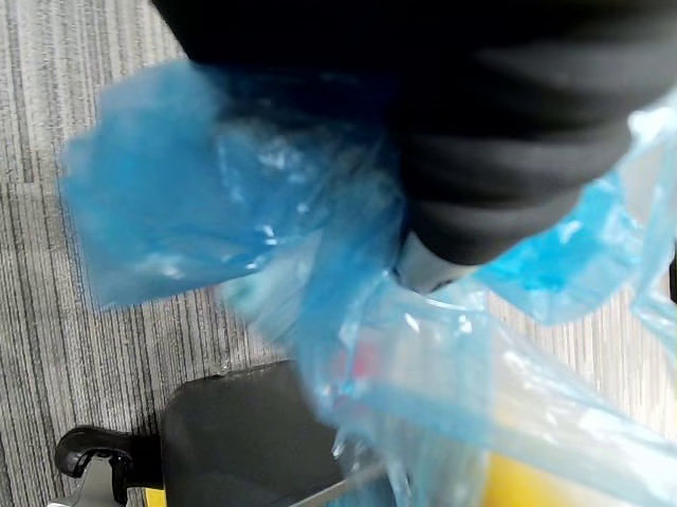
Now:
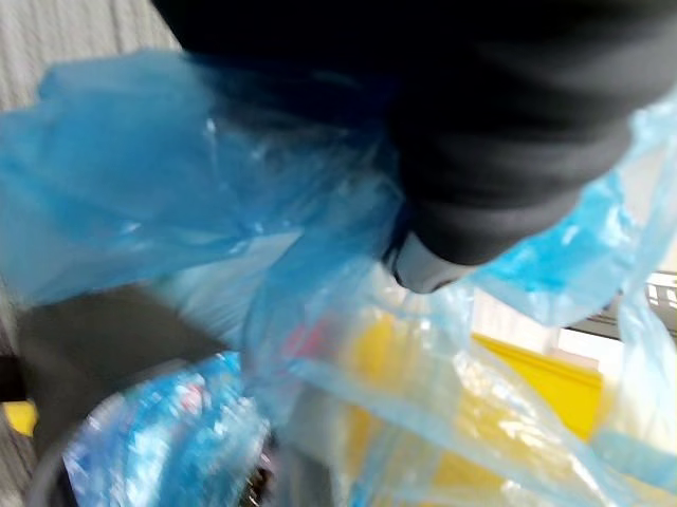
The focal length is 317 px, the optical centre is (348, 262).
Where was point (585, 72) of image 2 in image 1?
on the gripper
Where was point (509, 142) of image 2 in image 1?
on the gripper
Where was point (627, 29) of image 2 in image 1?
on the gripper
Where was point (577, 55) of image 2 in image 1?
on the gripper
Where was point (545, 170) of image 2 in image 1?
on the gripper
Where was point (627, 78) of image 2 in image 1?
on the gripper
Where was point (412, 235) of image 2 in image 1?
on the gripper
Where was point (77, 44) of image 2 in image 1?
hidden
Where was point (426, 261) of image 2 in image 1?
on the gripper
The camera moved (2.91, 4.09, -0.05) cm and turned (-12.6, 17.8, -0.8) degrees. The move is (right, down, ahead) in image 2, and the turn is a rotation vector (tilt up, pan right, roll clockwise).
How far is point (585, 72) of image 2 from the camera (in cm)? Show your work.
Match in image 1: it moves with the camera, so can't triangulate
Depth by eye ≈ 4.7 cm
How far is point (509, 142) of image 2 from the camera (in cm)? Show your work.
Match in image 1: it moves with the camera, so can't triangulate
Depth by eye ≈ 5.7 cm
